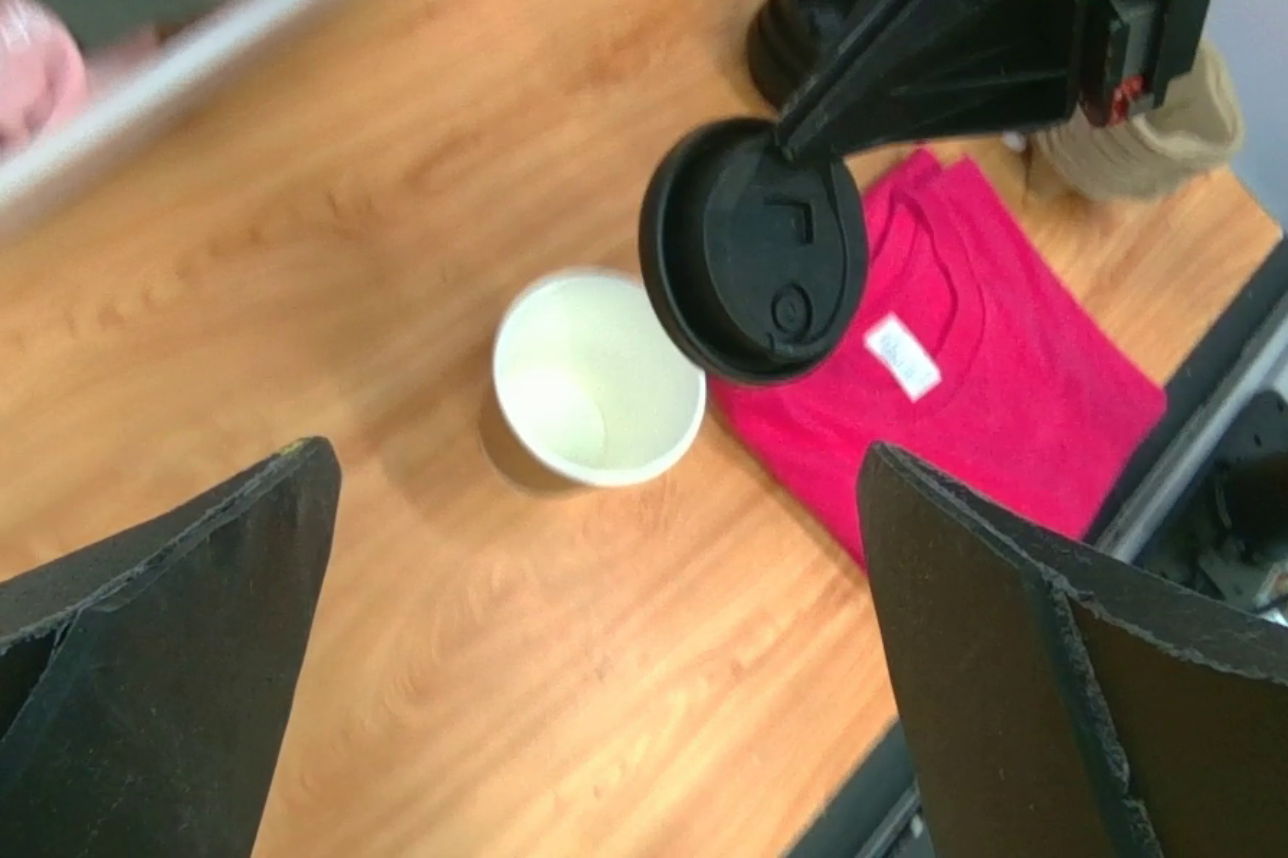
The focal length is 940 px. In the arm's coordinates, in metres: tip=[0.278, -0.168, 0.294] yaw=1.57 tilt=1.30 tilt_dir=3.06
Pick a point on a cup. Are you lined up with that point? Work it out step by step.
Cup: pixel (597, 387)
Where the gripper would land if lowered straight down: (399, 644)
Gap right in the picture ≈ 0.075 m
Gap up in the picture ≈ 0.112 m
Picture right, in the arm's axes = (cos(yaw), sin(yaw)) = (cos(1.57), sin(1.57)) = (0.001, 1.000)
Picture up, in the arm's axes = (-sin(yaw), cos(yaw)) = (-1.000, 0.001)
Move = gap right · picture right + gap up · picture up = 0.075 · (0.001, 1.000) + 0.112 · (-1.000, 0.001) = (-0.112, 0.075) m
Target = tip + move = (0.278, -0.168) + (-0.112, 0.075) = (0.166, -0.093) m
Length of the move = √((-0.112)² + 0.075²) = 0.135 m
Lined up (within 0.02 m)? 0.135 ≥ 0.02, so no
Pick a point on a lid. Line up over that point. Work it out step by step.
Lid: pixel (751, 219)
Where the gripper would land if lowered straight down: (399, 644)
Gap right in the picture ≈ 0.076 m
Gap up in the picture ≈ 0.111 m
Picture right, in the arm's axes = (cos(yaw), sin(yaw)) = (cos(1.57), sin(1.57)) = (0.001, 1.000)
Picture up, in the arm's axes = (-sin(yaw), cos(yaw)) = (-1.000, 0.001)
Move = gap right · picture right + gap up · picture up = 0.076 · (0.001, 1.000) + 0.111 · (-1.000, 0.001) = (-0.111, 0.076) m
Target = tip + move = (0.278, -0.168) + (-0.111, 0.076) = (0.167, -0.092) m
Length of the move = √((-0.111)² + 0.076²) = 0.135 m
Lined up already (within 0.02 m)? 0.135 ≥ 0.02, so no
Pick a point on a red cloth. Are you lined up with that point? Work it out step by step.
Red cloth: pixel (995, 385)
Where the gripper would land if lowered straight down: (399, 644)
Gap right in the picture ≈ 0.321 m
Gap up in the picture ≈ 0.155 m
Picture right, in the arm's axes = (cos(yaw), sin(yaw)) = (cos(1.57), sin(1.57)) = (0.001, 1.000)
Picture up, in the arm's axes = (-sin(yaw), cos(yaw)) = (-1.000, 0.001)
Move = gap right · picture right + gap up · picture up = 0.321 · (0.001, 1.000) + 0.155 · (-1.000, 0.001) = (-0.155, 0.321) m
Target = tip + move = (0.278, -0.168) + (-0.155, 0.321) = (0.123, 0.153) m
Length of the move = √((-0.155)² + 0.321²) = 0.356 m
Lined up (within 0.02 m)? 0.356 ≥ 0.02, so no
